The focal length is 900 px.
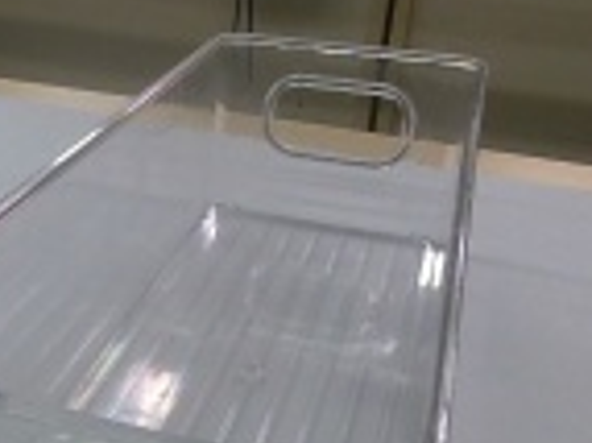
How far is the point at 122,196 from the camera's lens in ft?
0.885

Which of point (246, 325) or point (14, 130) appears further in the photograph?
point (14, 130)

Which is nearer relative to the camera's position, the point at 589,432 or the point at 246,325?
the point at 589,432

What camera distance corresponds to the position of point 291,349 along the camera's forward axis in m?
0.292

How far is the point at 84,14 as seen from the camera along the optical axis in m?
1.607

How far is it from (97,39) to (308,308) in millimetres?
1401

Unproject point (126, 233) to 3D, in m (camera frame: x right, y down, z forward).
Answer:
(-0.053, 0.004, 0.280)

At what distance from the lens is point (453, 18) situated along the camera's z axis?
5.012 feet

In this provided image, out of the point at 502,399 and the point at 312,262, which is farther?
the point at 312,262

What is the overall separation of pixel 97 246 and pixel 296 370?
7.3 cm

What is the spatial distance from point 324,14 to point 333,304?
1.285 meters

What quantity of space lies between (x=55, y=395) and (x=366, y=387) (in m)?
0.093

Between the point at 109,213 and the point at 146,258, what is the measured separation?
51 mm

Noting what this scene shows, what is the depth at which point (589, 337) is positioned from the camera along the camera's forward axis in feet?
1.064

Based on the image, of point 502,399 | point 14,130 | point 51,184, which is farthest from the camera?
point 14,130

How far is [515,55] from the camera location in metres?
1.535

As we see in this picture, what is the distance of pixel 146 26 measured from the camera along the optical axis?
1597 mm

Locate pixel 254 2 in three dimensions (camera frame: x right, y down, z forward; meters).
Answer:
(-0.075, -0.365, 1.556)

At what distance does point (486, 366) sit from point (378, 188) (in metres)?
0.095

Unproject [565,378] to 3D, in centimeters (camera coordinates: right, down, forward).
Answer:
(8.0, 4.9, 29.7)

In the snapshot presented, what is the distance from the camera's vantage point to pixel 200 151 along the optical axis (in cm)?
35.1

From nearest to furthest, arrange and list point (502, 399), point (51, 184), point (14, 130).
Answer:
point (51, 184) < point (502, 399) < point (14, 130)

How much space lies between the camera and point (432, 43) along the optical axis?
5.076ft
